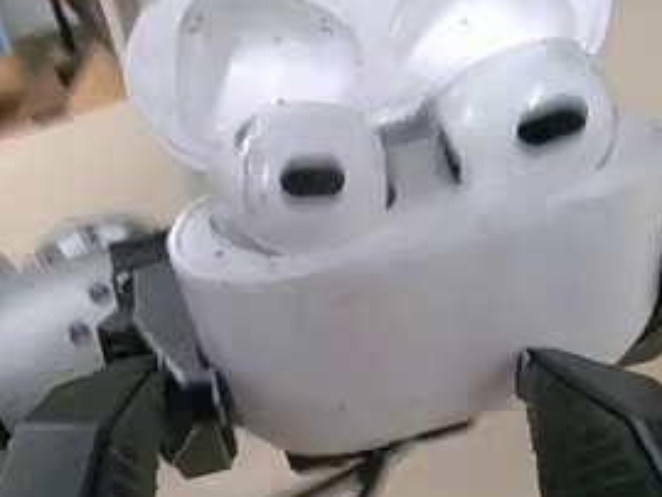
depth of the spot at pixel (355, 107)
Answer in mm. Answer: Around 107 mm.
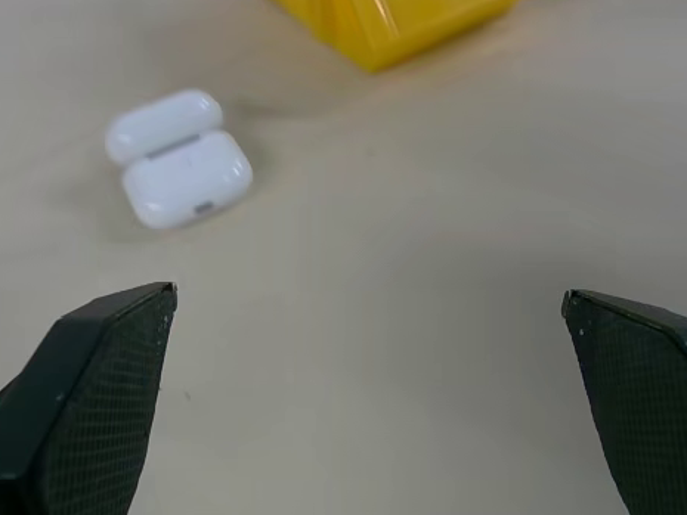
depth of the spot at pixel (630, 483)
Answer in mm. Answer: Around 80 mm.
